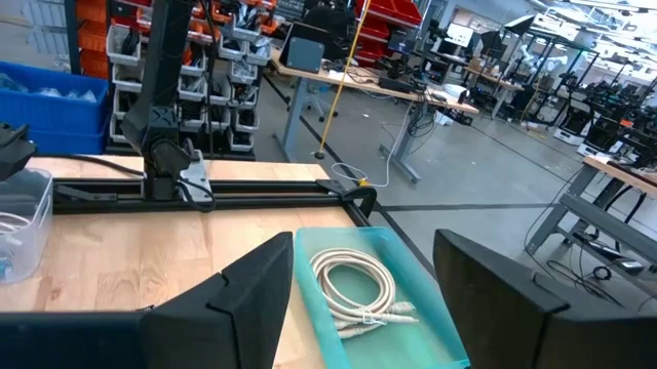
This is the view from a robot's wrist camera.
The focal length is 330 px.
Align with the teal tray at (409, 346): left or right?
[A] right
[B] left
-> [A]
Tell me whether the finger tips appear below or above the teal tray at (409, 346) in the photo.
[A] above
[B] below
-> [A]
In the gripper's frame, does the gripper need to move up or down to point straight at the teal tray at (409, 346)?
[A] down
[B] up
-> [A]
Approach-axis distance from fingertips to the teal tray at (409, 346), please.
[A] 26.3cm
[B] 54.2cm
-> [A]
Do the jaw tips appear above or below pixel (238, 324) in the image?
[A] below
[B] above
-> [B]
